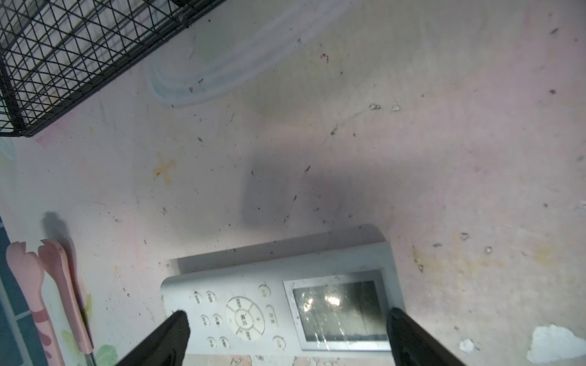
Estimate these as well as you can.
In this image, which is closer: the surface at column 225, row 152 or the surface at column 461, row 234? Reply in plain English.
The surface at column 225, row 152 and the surface at column 461, row 234 differ in depth, and the closer of them is the surface at column 461, row 234.
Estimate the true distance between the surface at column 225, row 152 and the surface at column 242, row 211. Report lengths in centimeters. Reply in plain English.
As the crow flies, the surface at column 225, row 152 to the surface at column 242, row 211 is 3.8 cm.
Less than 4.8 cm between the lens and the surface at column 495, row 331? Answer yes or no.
no
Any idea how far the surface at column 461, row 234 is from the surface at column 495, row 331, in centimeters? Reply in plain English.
A string stretched from the surface at column 461, row 234 to the surface at column 495, row 331 would measure 4.7 cm.
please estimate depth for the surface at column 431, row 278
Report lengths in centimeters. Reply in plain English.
Looking through the camera, the surface at column 431, row 278 is about 10.3 cm away.
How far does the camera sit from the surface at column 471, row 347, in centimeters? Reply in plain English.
The photo places the surface at column 471, row 347 at a depth of 10.0 cm.
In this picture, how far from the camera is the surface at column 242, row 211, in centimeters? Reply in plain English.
From the viewpoint of this photo, the surface at column 242, row 211 is 13.3 cm away.
